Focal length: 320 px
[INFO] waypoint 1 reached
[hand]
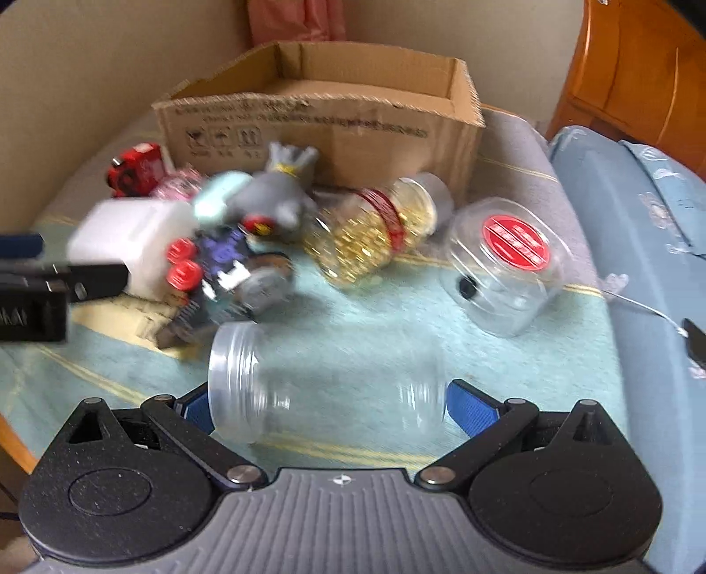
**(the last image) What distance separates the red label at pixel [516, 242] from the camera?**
I'd estimate 0.169 m.

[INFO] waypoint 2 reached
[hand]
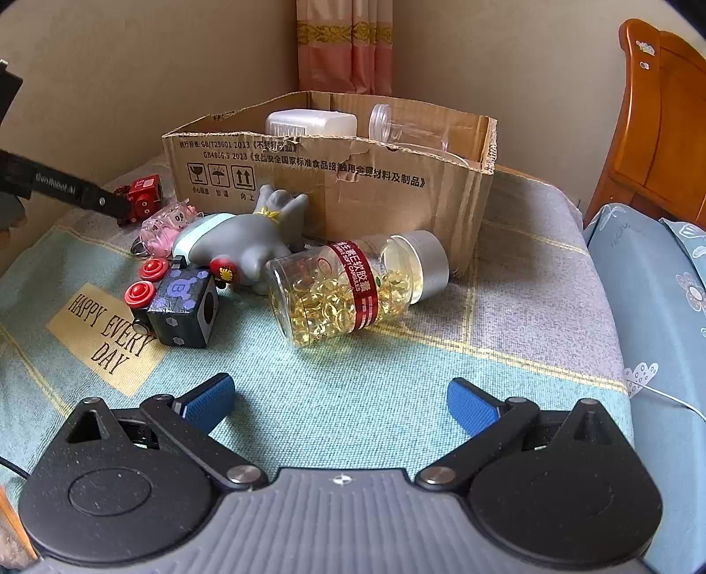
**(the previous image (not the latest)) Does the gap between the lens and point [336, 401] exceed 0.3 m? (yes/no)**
No

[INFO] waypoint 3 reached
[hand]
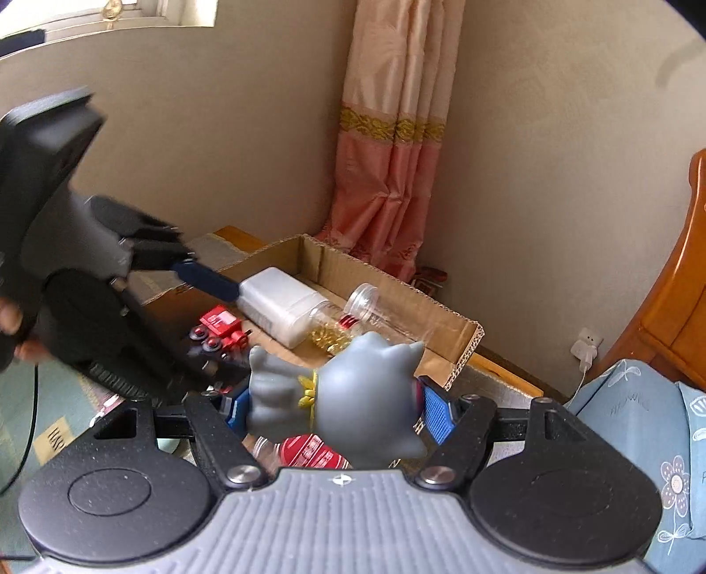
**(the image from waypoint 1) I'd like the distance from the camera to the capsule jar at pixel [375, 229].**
Around 0.175 m.

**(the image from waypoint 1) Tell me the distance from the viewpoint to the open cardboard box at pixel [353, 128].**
It's roughly 0.196 m from the lens.

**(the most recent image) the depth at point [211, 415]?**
It's roughly 0.083 m from the lens.

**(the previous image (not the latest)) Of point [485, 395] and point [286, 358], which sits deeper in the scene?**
Point [286, 358], I'd say.

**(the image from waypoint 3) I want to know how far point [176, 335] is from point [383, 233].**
Approximately 0.566 m.

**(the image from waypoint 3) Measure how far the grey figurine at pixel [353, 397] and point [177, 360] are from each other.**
approx 0.086 m

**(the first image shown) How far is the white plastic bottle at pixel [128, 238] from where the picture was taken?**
Looks like 0.164 m.

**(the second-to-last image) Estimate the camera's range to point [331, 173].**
Roughly 0.190 m.

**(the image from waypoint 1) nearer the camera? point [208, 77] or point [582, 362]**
Should be point [582, 362].

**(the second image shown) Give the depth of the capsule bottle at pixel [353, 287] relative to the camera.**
0.148 m or so.

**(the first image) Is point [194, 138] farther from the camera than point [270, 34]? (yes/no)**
No

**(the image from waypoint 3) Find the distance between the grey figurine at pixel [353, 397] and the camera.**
0.112 m.

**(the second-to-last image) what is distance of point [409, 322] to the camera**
Its depth is about 0.184 m.

